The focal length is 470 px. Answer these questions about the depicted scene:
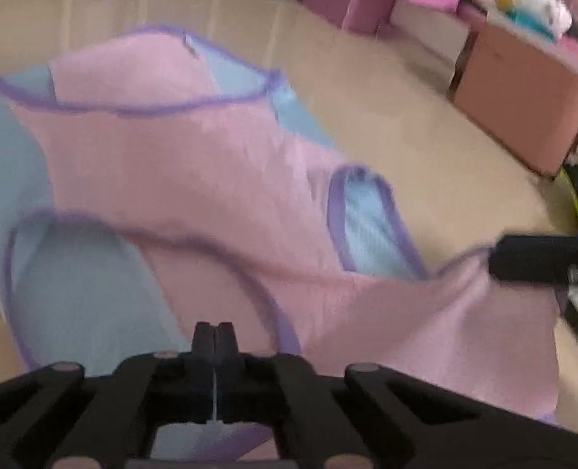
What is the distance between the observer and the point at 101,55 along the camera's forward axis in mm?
406

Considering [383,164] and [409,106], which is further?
[409,106]

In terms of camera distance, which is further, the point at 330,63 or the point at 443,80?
the point at 443,80

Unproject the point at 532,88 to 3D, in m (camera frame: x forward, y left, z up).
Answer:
(0.509, -0.309, 0.174)

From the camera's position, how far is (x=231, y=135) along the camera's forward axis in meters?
0.356

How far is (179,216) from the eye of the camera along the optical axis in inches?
10.89

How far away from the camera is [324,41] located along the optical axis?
26.34 inches

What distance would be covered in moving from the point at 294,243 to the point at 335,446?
219mm

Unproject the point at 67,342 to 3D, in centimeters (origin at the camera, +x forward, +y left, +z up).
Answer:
(19.2, 9.9, -5.0)

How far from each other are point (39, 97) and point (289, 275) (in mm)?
248

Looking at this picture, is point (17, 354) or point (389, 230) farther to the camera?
point (389, 230)

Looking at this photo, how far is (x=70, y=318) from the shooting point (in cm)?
20.2

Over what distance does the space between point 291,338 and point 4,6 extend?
1.870 feet

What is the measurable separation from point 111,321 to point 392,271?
0.579 ft

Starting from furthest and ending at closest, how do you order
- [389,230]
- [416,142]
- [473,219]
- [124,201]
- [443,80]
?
[443,80] > [416,142] > [473,219] > [389,230] > [124,201]

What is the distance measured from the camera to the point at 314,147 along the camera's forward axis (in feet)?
1.230

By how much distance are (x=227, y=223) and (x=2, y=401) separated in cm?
21.7

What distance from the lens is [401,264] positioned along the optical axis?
308 millimetres

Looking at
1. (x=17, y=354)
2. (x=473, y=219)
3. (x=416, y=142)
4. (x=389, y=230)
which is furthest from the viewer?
(x=416, y=142)

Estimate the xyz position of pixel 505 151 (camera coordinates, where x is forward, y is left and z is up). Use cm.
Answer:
(55.5, -28.2, 10.3)

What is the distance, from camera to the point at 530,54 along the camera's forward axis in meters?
0.503

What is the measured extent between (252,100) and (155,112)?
0.096 metres

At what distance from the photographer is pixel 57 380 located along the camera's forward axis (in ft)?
0.258
